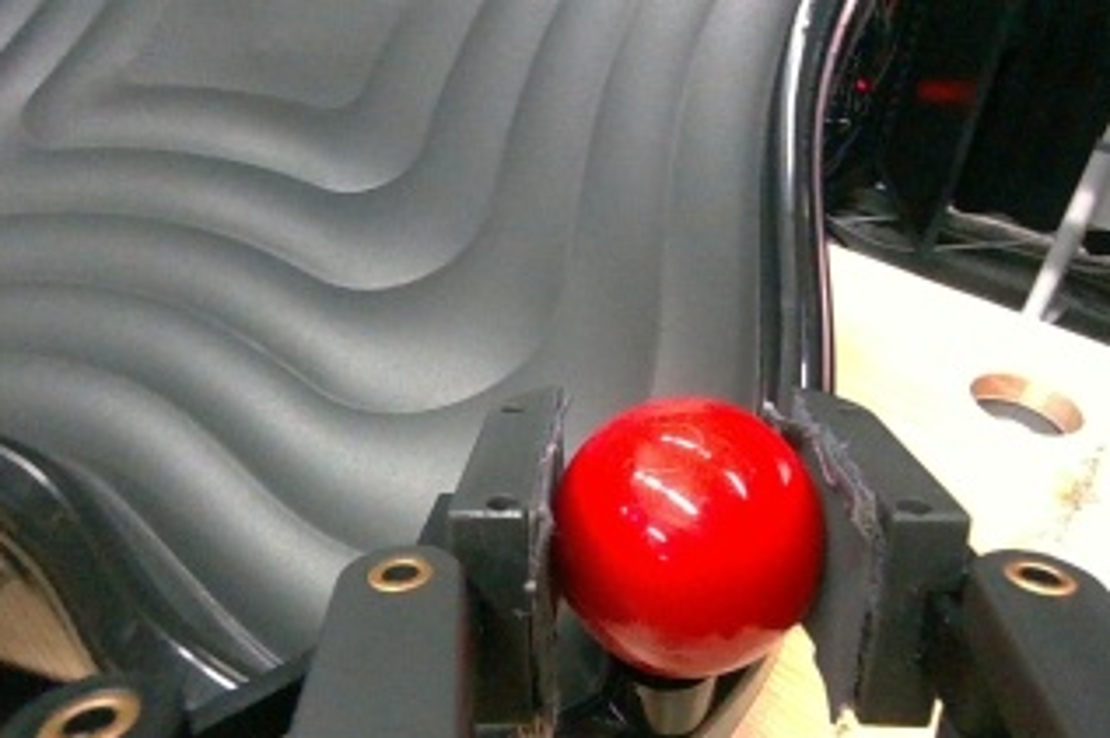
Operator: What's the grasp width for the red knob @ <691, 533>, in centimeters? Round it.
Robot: The estimated width of the red knob @ <691, 533> is 3 cm.
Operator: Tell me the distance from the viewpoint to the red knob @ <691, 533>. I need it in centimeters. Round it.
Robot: Relative to the camera, the red knob @ <691, 533> sits at a depth of 8 cm.
